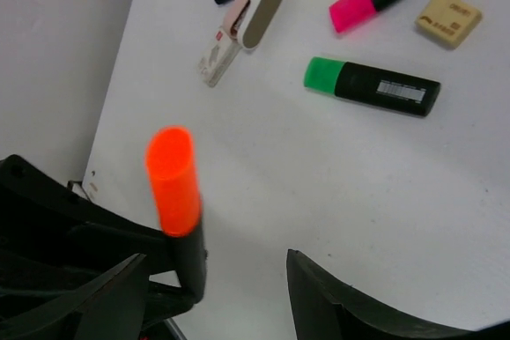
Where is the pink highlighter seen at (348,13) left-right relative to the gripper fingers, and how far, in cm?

9.9 cm to the right to line up with the pink highlighter seen at (348,13).

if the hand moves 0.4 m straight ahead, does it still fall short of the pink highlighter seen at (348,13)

No.

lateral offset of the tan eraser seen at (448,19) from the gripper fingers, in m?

About 0.149 m to the right.

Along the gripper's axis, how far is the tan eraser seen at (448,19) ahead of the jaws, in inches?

About 6.3 in along the axis.

